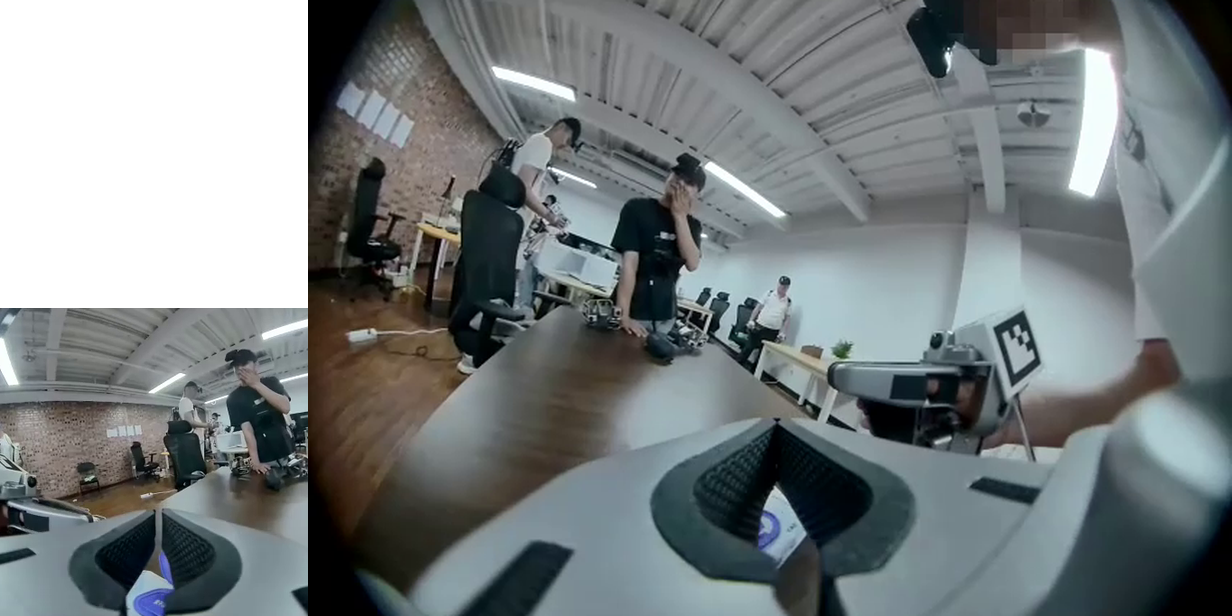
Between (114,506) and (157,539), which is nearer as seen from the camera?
(157,539)

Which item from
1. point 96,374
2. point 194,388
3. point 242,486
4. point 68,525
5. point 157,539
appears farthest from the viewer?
point 96,374

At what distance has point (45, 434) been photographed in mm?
2651

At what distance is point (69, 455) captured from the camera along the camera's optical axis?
301.9 centimetres

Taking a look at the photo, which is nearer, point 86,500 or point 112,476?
point 86,500

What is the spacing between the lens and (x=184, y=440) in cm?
149.9

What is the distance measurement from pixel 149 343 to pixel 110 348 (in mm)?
806

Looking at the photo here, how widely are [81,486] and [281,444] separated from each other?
12.075ft

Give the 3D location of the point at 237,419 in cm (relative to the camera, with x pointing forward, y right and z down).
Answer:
(85.0, 59.1, -28.9)

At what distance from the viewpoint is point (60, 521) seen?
0.13m

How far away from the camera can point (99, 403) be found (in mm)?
3401

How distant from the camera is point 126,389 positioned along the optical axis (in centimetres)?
334.7

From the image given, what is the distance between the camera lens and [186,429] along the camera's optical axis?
1.55 metres

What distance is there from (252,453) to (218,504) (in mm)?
533

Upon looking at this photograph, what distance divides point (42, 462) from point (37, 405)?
1.35 m

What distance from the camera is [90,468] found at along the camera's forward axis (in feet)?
10.60

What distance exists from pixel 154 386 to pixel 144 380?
56.4 centimetres

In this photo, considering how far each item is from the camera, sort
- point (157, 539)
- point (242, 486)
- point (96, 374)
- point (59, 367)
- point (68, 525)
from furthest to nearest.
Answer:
point (96, 374), point (59, 367), point (242, 486), point (157, 539), point (68, 525)

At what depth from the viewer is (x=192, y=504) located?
1.856ft

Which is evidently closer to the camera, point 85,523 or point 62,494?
point 85,523

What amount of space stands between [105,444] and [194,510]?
345.8 centimetres

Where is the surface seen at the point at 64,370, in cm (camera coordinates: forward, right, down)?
(241.6, -210.3, -206.0)

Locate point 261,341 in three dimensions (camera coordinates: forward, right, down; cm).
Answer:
(167.9, 219.1, -233.4)
